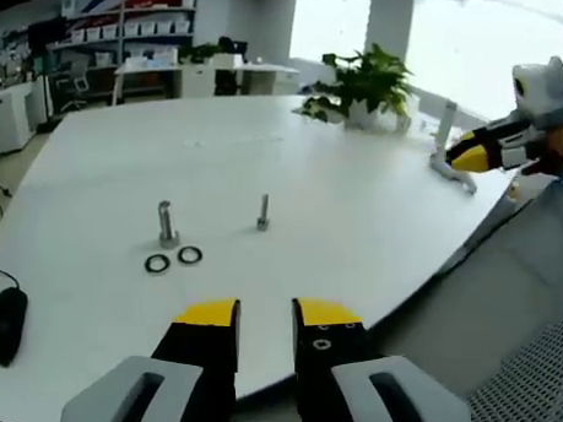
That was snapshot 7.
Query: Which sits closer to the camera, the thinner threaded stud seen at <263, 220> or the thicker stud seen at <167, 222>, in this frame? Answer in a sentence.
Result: The thicker stud sits closer.
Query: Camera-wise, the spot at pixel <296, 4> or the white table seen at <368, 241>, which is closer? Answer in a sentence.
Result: That would be the white table seen at <368, 241>.
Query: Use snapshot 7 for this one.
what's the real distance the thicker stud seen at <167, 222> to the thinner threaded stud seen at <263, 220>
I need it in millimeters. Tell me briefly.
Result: ~147 millimeters
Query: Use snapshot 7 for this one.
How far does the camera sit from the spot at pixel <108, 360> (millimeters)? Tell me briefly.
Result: Somewhere near 194 millimeters.
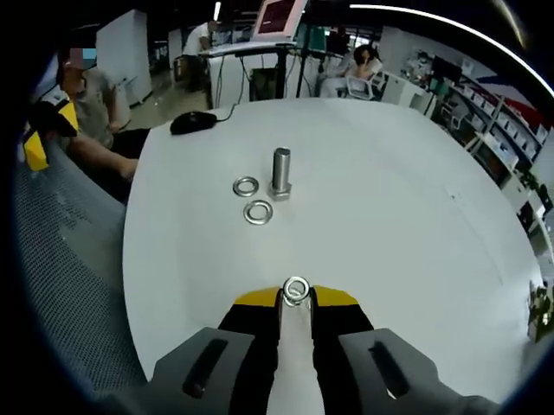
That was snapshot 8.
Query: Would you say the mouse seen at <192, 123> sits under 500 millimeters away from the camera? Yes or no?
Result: yes
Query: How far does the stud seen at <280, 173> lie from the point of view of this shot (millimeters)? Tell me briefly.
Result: Roughly 212 millimeters.
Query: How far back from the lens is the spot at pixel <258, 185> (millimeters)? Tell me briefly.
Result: Around 251 millimeters.
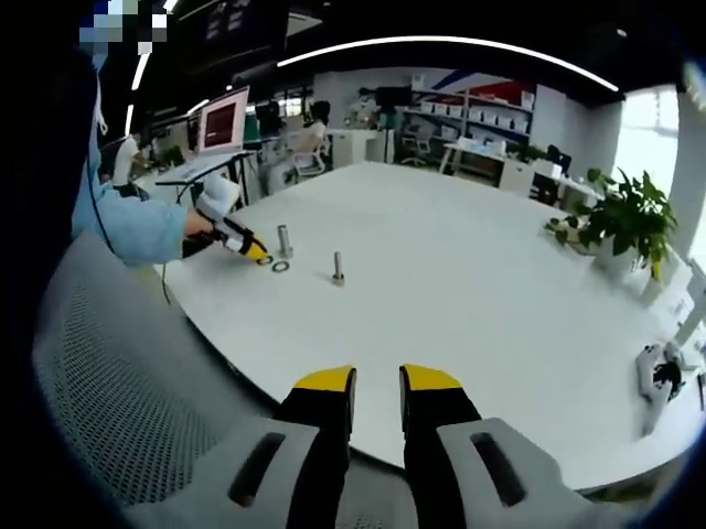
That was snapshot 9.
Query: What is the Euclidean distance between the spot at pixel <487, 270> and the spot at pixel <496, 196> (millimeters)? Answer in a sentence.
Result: The distance is about 619 millimeters.
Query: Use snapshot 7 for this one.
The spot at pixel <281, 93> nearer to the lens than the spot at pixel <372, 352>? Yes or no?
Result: no
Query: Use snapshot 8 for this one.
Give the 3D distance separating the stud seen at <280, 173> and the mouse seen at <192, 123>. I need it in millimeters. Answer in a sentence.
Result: It comes to 270 millimeters.
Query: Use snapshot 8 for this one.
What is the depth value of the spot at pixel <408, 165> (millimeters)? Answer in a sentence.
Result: The camera is 336 millimeters from the spot at pixel <408, 165>.
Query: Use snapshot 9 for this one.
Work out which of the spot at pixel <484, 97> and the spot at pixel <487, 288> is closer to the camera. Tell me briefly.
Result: The spot at pixel <487, 288>, it seems.
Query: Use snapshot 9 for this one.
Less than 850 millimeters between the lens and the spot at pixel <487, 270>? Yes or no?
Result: yes
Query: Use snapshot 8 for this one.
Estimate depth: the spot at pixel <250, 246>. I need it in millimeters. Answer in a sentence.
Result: It's 196 millimeters away.
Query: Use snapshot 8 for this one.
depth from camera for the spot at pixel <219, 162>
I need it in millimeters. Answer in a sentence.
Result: I'd estimate 279 millimeters.
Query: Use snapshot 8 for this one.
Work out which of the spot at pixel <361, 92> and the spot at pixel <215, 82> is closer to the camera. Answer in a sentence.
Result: The nearer one is the spot at pixel <215, 82>.
